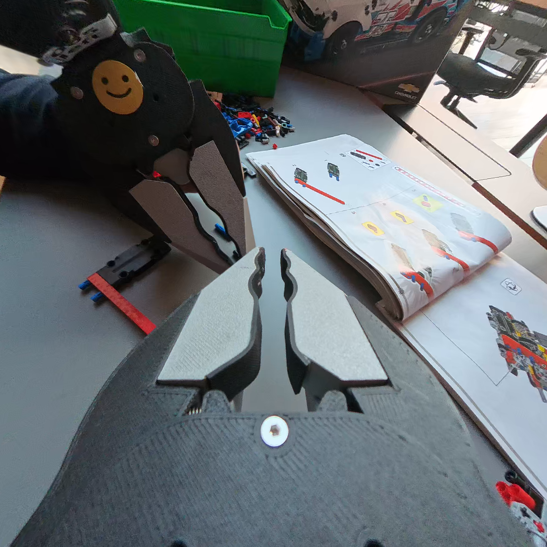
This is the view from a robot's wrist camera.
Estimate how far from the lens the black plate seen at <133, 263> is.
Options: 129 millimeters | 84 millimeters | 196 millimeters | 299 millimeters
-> 196 millimeters
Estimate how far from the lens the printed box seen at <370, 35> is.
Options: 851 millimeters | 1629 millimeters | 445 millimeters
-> 445 millimeters
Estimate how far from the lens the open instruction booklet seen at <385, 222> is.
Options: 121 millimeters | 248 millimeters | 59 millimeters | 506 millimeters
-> 248 millimeters
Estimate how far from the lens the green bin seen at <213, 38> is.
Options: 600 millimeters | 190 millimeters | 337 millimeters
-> 337 millimeters
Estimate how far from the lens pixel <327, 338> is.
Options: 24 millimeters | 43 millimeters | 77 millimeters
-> 77 millimeters
